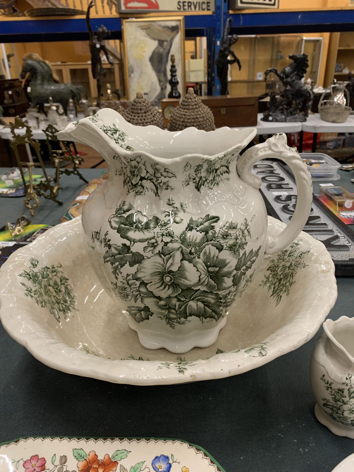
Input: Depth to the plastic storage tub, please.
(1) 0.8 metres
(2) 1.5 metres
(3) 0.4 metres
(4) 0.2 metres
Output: (2) 1.5 metres
